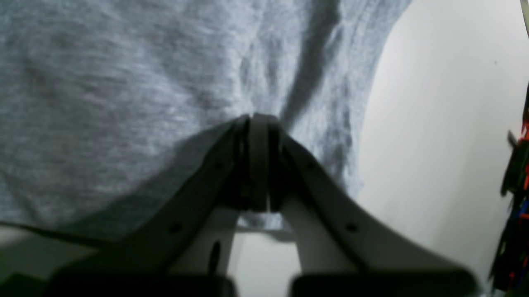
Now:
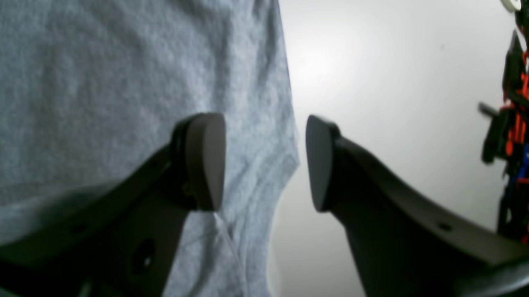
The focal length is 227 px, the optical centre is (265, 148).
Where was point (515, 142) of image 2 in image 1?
out of view
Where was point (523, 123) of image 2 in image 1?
out of view
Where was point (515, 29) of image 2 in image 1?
out of view
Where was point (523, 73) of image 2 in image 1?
out of view
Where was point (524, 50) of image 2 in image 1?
out of view
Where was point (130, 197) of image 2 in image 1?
on the gripper
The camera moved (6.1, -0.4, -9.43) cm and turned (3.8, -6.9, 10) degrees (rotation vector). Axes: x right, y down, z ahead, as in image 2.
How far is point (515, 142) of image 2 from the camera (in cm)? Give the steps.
Match in image 1: out of view, so can't triangulate
Estimated depth ≈ 35.8 cm
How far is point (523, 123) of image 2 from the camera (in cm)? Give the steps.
Match in image 1: out of view, so can't triangulate
Estimated depth ≈ 35.1 cm
